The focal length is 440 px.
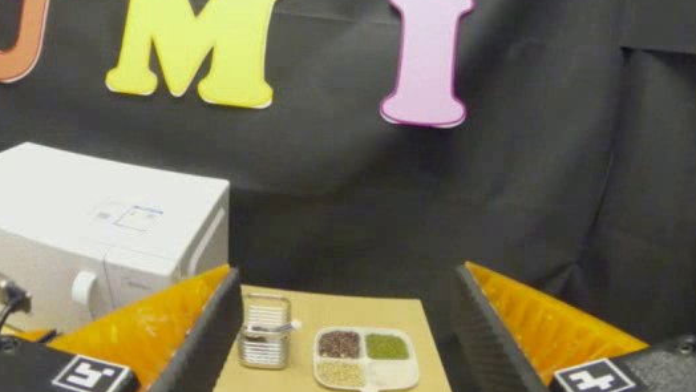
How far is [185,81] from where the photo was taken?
2.564ft

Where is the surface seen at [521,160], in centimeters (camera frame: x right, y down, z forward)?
(36.1, -7.2, 84.1)

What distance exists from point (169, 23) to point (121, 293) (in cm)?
60.8

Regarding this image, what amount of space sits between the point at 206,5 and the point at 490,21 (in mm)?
573

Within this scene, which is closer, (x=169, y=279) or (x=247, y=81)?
(x=169, y=279)

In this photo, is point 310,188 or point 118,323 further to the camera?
point 310,188

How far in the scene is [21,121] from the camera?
71.4 centimetres

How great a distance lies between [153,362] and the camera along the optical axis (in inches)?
3.72

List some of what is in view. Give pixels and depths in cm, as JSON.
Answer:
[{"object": "sectioned dish", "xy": [367, 360], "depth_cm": 63.6}, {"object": "microwave", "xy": [81, 231], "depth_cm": 45.5}]

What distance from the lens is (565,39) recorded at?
75.1 cm

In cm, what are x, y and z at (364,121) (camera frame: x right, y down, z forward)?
(3.3, -16.3, 82.0)

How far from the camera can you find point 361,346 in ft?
2.209

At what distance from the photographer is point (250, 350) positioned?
24.46 inches

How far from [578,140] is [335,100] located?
1.738 feet

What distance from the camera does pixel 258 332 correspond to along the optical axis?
25.62 inches

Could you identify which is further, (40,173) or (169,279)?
(40,173)

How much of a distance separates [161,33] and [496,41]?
0.677 m

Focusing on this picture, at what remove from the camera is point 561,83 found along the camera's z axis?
782 millimetres
